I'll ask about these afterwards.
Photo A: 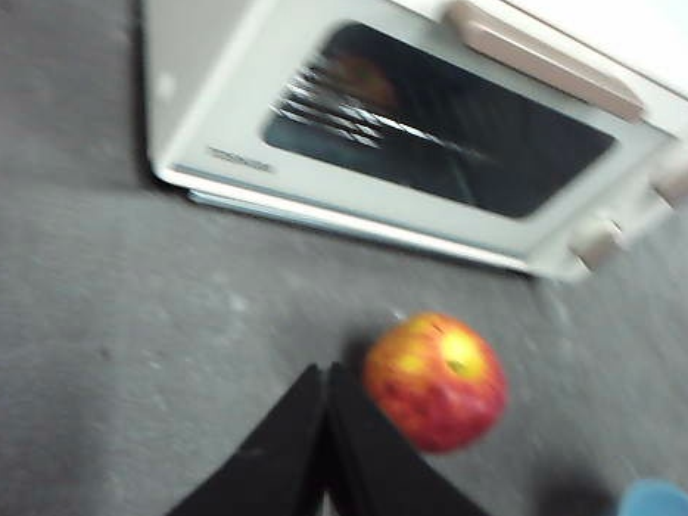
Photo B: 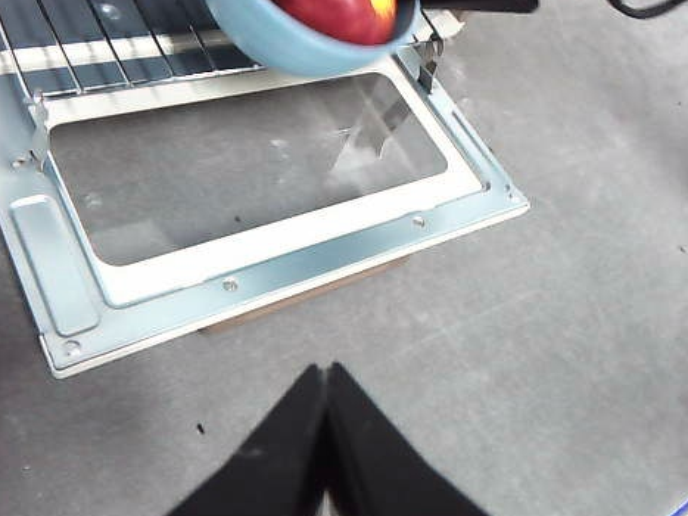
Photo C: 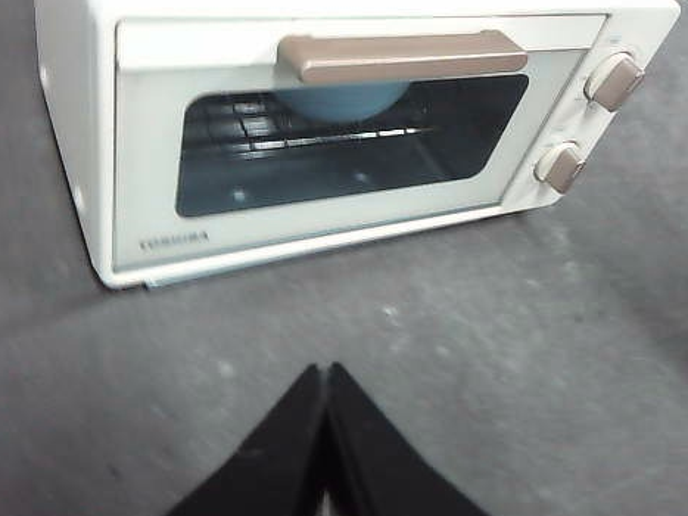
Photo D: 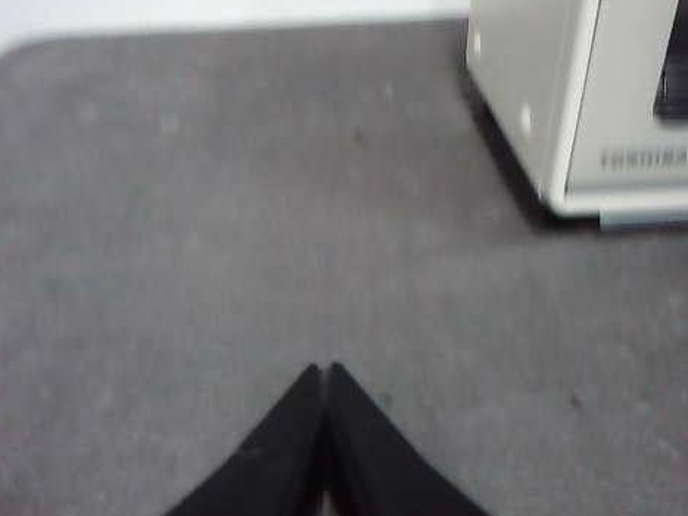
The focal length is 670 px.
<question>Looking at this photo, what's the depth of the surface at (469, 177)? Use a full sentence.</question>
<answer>From the lens, the surface at (469, 177) is about 419mm away.</answer>
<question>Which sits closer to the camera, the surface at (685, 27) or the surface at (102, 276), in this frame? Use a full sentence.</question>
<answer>For the surface at (685, 27) versus the surface at (102, 276), closer to the camera is the surface at (685, 27).</answer>
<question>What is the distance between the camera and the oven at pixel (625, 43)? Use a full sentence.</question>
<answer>The estimated depth of the oven at pixel (625, 43) from the camera is 285mm.</answer>
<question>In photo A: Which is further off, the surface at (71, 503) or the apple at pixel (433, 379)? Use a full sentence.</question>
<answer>Given the surface at (71, 503) and the apple at pixel (433, 379), the farther one from the lens is the apple at pixel (433, 379).</answer>
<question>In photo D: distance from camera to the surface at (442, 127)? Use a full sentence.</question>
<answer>In camera coordinates, the surface at (442, 127) has a depth of 478mm.</answer>
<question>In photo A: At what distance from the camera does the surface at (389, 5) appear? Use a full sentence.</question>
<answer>The surface at (389, 5) lies at roughly 309mm from the camera.</answer>
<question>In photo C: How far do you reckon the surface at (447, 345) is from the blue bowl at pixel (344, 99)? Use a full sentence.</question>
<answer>The blue bowl at pixel (344, 99) lies at a distance from the surface at (447, 345) of about 183mm.</answer>
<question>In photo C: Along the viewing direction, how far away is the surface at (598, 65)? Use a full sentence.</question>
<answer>The surface at (598, 65) appears at a camera distance of 435mm.</answer>
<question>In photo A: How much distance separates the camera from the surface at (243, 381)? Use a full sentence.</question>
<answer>Looking through the camera, the surface at (243, 381) is about 356mm away.</answer>
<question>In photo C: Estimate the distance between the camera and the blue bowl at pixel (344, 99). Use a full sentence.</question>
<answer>In camera coordinates, the blue bowl at pixel (344, 99) has a depth of 398mm.</answer>
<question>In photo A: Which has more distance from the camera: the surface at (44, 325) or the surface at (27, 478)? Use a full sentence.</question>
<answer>Comparing how far the surface at (27, 478) and the surface at (44, 325) are from the camera, the farther is the surface at (44, 325).</answer>
